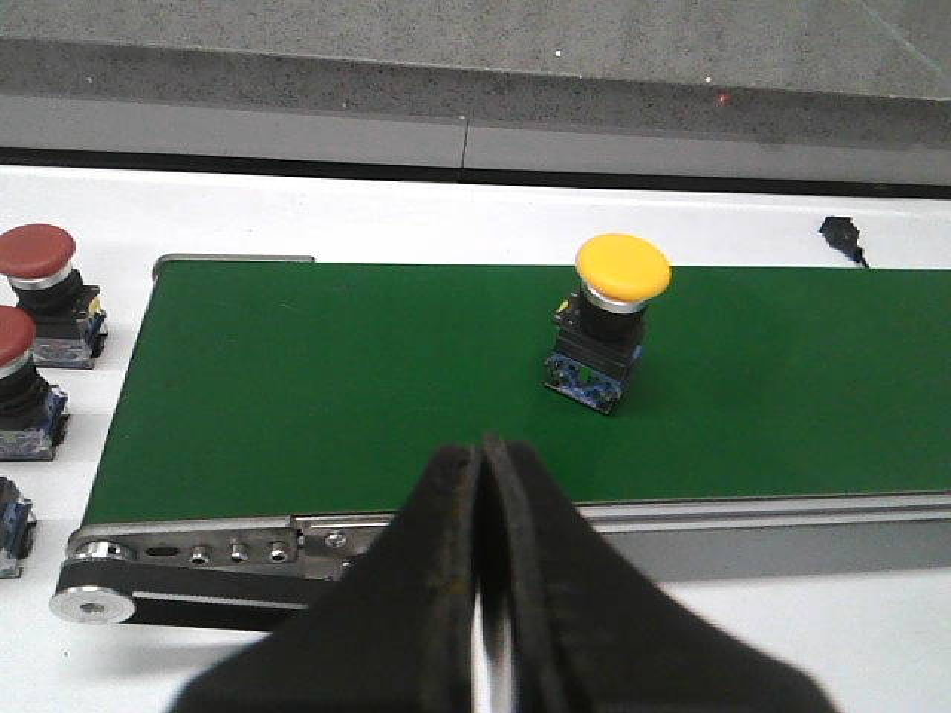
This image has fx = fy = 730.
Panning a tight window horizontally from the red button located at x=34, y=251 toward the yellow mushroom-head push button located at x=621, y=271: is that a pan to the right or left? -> Right.
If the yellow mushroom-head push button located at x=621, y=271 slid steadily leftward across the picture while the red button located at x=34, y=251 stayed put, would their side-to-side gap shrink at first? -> Yes.
